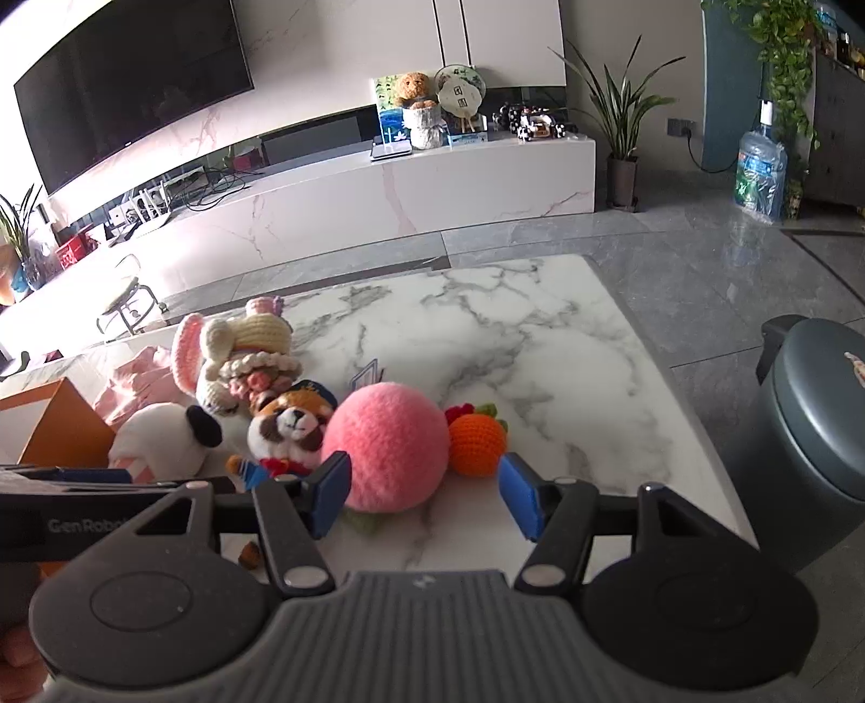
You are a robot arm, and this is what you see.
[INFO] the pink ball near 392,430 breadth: 7.5 centimetres
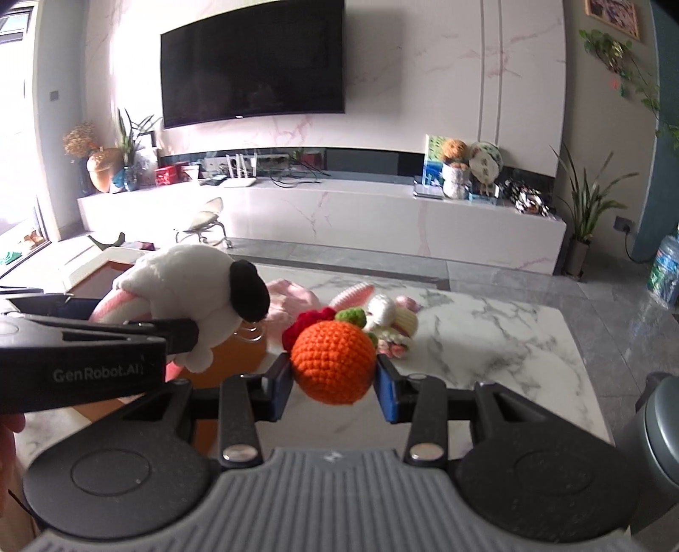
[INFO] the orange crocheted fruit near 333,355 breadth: 3.5 centimetres
